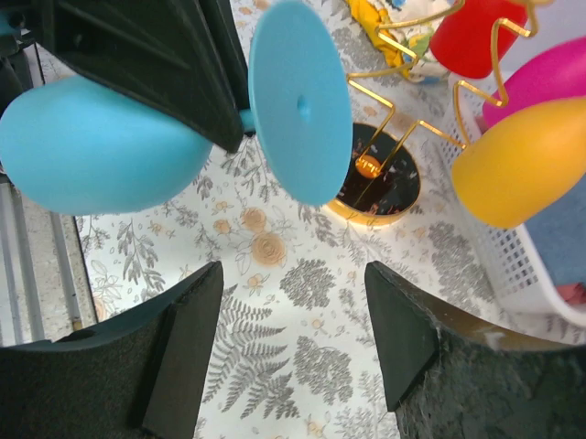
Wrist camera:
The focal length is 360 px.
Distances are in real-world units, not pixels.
Give me the direct distance from the point at [147, 321] to the point at [300, 396]. Tell me briefly. Straight line: 299 mm.
Using depth, how far is the point at [427, 314] from the point at [225, 169]? Tell me briefly. ~383 mm
For the log: distance between the point at [338, 249] and the point at [219, 111]? Answer in a sentence. It comes to 307 mm.
What is the distance between the camera and the point at [338, 249]? Tell me briefly. Maybe 428 mm.
For this image, determine the depth of the point at [219, 111]. Tell me briefly. Estimated at 142 mm.
